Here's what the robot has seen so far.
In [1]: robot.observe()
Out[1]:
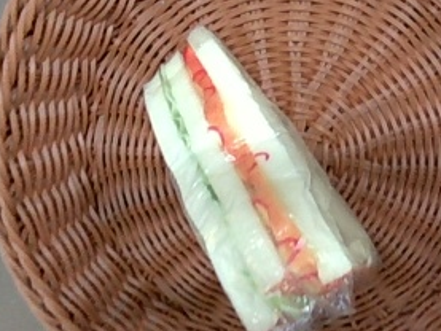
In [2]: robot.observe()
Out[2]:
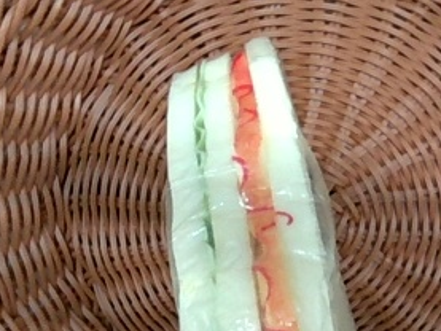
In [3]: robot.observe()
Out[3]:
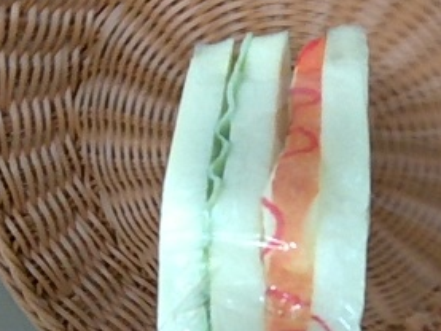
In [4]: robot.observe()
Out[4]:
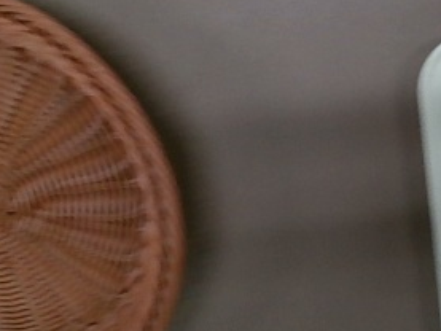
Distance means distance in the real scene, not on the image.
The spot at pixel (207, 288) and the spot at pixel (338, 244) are 9.9 centimeters apart.
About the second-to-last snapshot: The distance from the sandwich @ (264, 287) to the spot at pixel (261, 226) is 1.4 centimeters.
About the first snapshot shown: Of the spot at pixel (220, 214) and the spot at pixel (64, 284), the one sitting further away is the spot at pixel (64, 284).
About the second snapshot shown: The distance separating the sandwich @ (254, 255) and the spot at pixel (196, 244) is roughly 2.1 centimeters.
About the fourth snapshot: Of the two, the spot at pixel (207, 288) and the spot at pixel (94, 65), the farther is the spot at pixel (207, 288).
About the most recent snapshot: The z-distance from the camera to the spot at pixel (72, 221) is 43.1 centimeters.
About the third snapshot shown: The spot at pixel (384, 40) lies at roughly 27.2 centimeters from the camera.
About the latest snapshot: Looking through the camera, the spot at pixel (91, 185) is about 42.1 centimeters away.
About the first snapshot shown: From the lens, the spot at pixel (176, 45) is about 32.5 centimeters away.
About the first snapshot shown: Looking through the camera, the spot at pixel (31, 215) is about 32.0 centimeters away.
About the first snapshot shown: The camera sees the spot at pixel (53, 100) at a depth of 32.2 centimeters.
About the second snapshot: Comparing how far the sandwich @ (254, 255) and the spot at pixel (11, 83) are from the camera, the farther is the spot at pixel (11, 83).
